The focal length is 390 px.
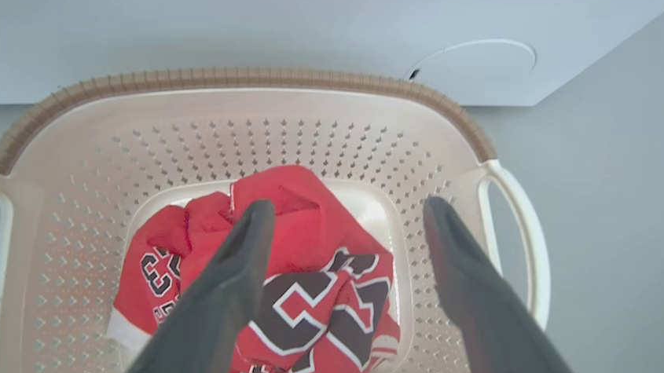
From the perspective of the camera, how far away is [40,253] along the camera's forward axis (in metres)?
0.234

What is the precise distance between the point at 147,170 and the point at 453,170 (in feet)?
0.783

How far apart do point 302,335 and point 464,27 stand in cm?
23.3

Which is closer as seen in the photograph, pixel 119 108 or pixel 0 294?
pixel 0 294

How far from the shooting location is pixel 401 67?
0.321 m

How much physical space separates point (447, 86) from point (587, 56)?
0.385 feet

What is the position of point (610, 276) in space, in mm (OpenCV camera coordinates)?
(308, 99, 405)

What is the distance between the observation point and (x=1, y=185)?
0.204 m

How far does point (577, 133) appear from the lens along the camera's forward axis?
449 millimetres

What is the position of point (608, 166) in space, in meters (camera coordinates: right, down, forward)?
(0.333, -0.025, 0.442)

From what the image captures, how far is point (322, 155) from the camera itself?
339mm

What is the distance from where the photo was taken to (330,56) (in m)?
0.304

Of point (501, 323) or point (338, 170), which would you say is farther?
point (338, 170)

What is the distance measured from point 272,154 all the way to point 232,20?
4.39 inches

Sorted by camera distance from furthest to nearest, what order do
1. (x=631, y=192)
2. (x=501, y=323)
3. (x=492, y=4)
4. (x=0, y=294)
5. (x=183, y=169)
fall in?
(x=631, y=192) → (x=183, y=169) → (x=492, y=4) → (x=0, y=294) → (x=501, y=323)

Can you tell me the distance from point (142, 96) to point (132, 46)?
60mm

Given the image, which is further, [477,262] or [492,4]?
[492,4]

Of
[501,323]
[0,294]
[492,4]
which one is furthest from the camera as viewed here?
[492,4]

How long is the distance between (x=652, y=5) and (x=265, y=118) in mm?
286

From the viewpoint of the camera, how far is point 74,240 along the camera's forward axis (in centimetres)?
26.3

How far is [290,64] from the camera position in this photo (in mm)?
313

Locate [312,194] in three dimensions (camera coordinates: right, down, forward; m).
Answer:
(-0.013, 0.005, 0.261)

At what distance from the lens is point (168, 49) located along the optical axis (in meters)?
0.293
